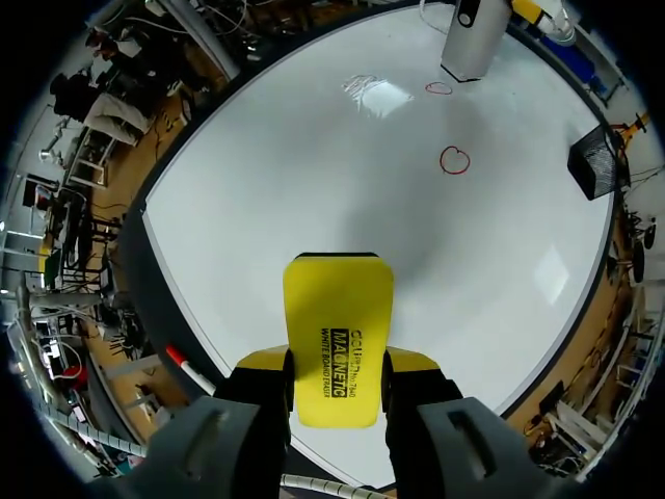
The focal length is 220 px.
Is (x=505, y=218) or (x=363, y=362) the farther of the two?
(x=505, y=218)

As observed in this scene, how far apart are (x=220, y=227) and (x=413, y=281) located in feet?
0.71

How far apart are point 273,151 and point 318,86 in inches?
4.48

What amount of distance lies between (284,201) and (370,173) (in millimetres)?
93

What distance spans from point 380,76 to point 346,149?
0.13 meters

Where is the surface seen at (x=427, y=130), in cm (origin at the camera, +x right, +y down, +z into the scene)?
(10.0, -13.8, 20.1)

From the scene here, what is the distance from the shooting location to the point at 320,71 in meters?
0.23

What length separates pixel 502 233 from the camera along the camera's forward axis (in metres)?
0.18

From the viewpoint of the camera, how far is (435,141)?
19.9 cm

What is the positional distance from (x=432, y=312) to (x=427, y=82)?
0.931ft

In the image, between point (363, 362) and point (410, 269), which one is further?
point (410, 269)

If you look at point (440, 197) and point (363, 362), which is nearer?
point (363, 362)

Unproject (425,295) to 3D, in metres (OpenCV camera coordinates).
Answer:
(0.081, 0.038, 0.189)

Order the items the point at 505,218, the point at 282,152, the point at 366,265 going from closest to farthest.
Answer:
the point at 366,265, the point at 505,218, the point at 282,152

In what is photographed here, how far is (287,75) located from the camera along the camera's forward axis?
0.787ft

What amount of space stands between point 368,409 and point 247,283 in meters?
0.17

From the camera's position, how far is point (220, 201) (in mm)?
234

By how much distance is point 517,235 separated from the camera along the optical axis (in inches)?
6.92

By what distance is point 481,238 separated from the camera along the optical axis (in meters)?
0.18

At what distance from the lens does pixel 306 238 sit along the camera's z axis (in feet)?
0.69

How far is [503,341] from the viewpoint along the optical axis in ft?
0.55

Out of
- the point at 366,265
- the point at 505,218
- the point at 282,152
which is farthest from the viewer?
the point at 282,152

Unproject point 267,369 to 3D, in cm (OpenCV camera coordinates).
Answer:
(-2.9, 4.7, 7.8)
